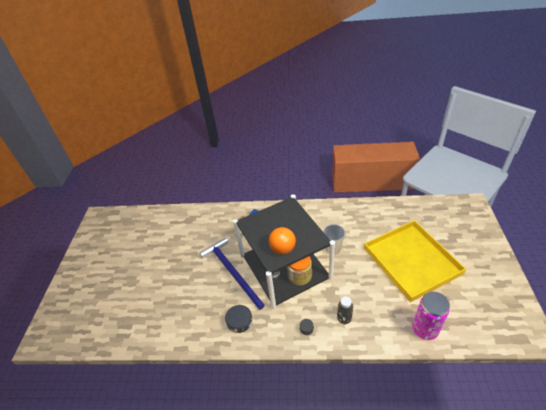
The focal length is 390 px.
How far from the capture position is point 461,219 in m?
1.489

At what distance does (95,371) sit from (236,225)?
1346 millimetres

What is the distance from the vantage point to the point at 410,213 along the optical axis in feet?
5.032

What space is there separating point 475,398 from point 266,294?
123.6 cm

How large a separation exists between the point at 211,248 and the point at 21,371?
1.459 m

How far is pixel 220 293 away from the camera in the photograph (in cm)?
134.4

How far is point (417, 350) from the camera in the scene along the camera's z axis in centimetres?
115.3

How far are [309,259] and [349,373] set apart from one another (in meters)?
0.965

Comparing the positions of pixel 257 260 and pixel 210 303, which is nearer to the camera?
pixel 210 303

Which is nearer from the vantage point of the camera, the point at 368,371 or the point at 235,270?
the point at 235,270

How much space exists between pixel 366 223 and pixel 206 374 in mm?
1159

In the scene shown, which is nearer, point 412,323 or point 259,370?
point 412,323

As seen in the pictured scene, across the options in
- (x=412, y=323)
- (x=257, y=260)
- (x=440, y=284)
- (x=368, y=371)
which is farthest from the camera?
(x=368, y=371)

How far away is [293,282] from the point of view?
4.326 ft

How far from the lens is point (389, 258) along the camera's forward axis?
1387 mm

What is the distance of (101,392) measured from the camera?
1.974 m

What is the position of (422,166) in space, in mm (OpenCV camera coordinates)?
(870, -221, 2286)

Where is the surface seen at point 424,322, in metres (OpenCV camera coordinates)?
(0.429, 0.332, 1.114)

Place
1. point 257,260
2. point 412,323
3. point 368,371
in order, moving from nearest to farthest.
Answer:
point 412,323
point 257,260
point 368,371

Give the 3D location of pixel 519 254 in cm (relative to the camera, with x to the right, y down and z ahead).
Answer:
(147.3, 29.9, 235.3)

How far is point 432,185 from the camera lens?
2.171m

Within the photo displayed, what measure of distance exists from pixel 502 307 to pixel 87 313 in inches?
53.08

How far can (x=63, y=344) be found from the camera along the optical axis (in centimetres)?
125.6
